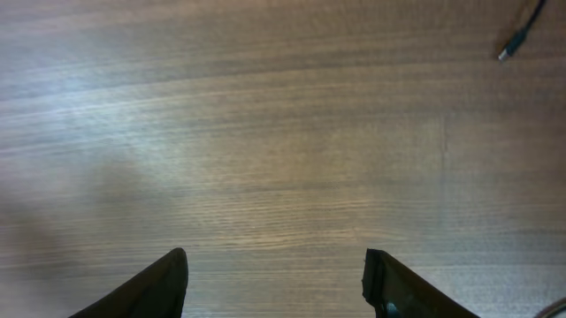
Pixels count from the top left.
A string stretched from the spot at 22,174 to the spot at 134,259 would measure 12.9 cm.
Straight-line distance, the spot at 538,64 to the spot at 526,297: 19.6 cm.
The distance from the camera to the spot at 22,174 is 25.9 cm.
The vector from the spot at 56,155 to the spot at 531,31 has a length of 41.6 cm.
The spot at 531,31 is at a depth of 22.9 cm.
